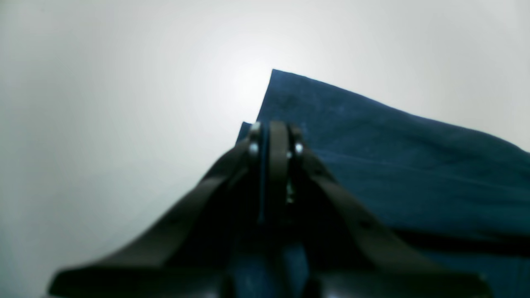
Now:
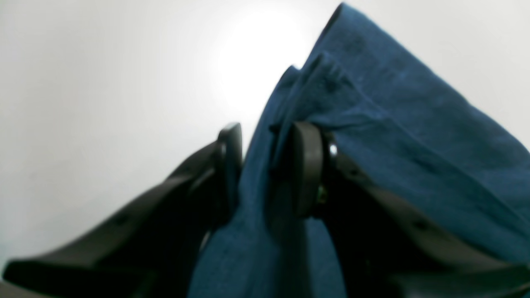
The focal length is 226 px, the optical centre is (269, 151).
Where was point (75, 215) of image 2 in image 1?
out of view
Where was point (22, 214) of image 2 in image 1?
out of view
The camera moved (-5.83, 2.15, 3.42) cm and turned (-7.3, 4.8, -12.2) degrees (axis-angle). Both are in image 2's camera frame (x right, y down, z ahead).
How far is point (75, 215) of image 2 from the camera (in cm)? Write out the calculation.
In image 1: out of view, so can't triangulate
Depth ≈ 10.3 cm
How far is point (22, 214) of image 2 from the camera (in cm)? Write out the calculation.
In image 1: out of view, so can't triangulate
Depth ≈ 9.9 cm
